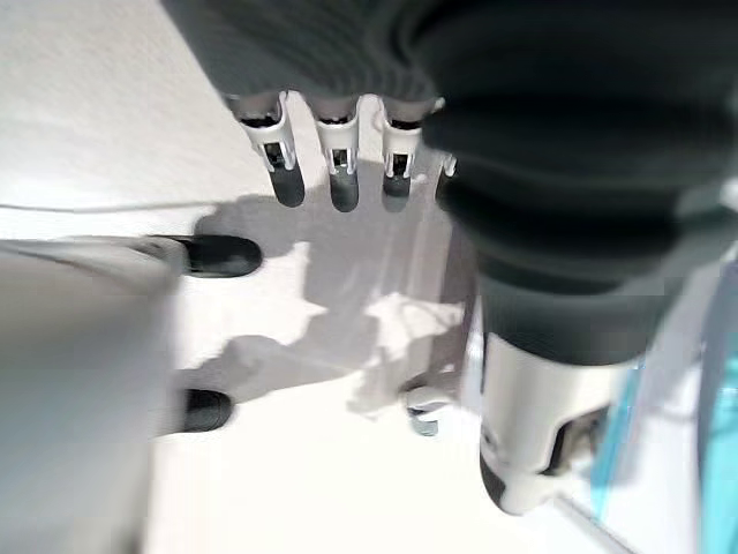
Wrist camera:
The 3D distance between the spot at (x=114, y=201) and the spot at (x=90, y=200) comes to 3.1 cm.
Taking depth into account, the spot at (x=284, y=312) and the spot at (x=166, y=484) are 39.3 cm apart.
The spot at (x=114, y=201) lies at roughly 56.7 cm from the camera.
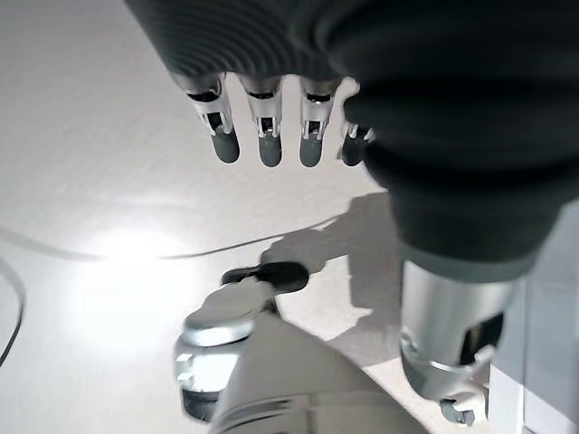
The 3D distance between the spot at (x=86, y=126) and the spot at (x=229, y=203) comes to 33.0 cm.
Taking depth into account, the spot at (x=50, y=140) and the spot at (x=25, y=221) are 17.4 cm apart.
The spot at (x=86, y=126) lies at roughly 59.0 cm from the camera.
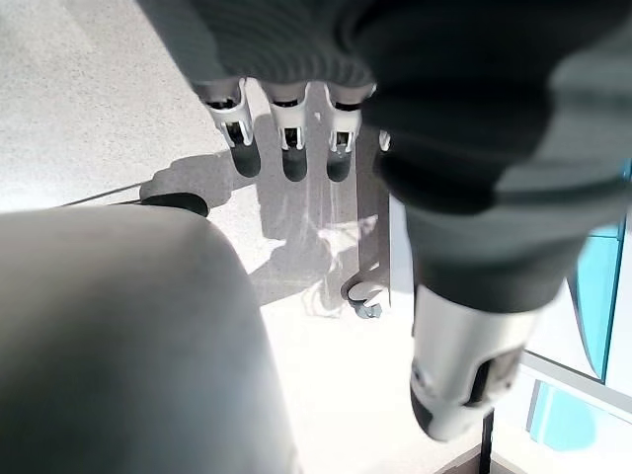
The 3D distance between the spot at (x=364, y=416) and the spot at (x=71, y=50) comes to 115.6 cm.
Taking depth into account, the spot at (x=467, y=458) and the spot at (x=612, y=243) are 132.5 cm apart.
The spot at (x=467, y=458) lies at roughly 130.9 cm from the camera.
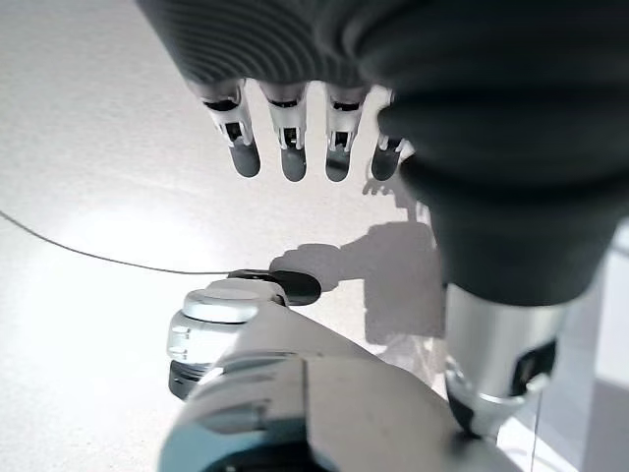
The 3D distance between the spot at (x=368, y=116) and the spot at (x=177, y=149) comes to 43.9 cm.
Taking depth into account, the spot at (x=82, y=259) and the spot at (x=74, y=275) are 3.5 cm apart.
The spot at (x=82, y=259) lies at roughly 58.7 cm from the camera.
